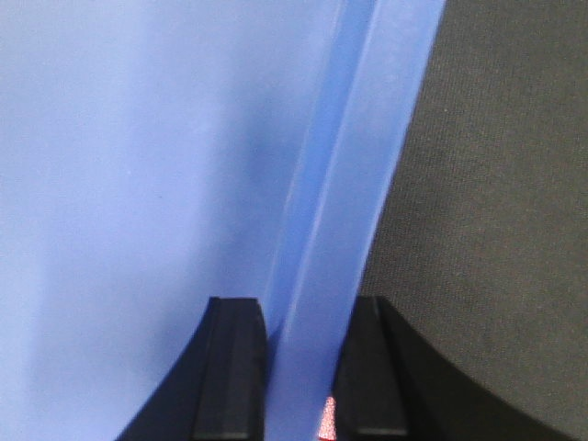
Measure how much further back the spot at pixel 446,129 is relative to the spot at pixel 410,41. Answer: Seen from the camera, the spot at pixel 446,129 lies further off than the spot at pixel 410,41 by about 203 millimetres.
How far away from the viewer does the spot at pixel 335,204 sit? Answer: Looking through the camera, the spot at pixel 335,204 is about 101 millimetres away.
Give the depth of the spot at pixel 451,175 relative to the camera. Answer: From the lens, the spot at pixel 451,175 is about 297 millimetres away.
What's the depth to the spot at pixel 144,348? Answer: The spot at pixel 144,348 sits 173 millimetres from the camera.
